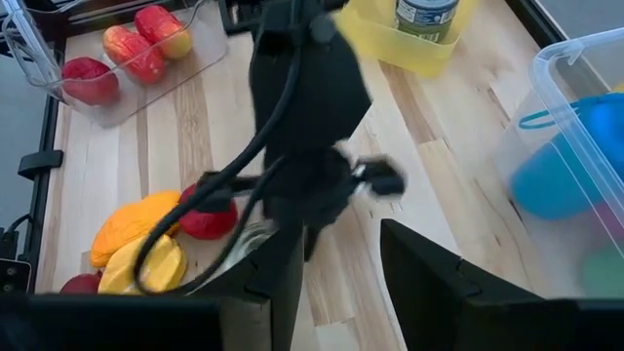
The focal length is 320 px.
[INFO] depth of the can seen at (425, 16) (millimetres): 427
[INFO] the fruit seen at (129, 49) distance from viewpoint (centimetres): 45
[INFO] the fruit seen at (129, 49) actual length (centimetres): 11
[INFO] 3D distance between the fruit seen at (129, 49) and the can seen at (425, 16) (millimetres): 420
